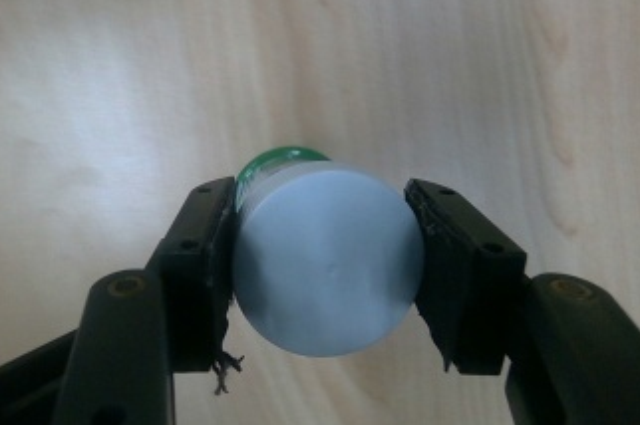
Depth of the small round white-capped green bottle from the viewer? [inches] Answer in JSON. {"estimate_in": 3.3}
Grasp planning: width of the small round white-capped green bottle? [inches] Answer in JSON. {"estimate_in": 1.5}
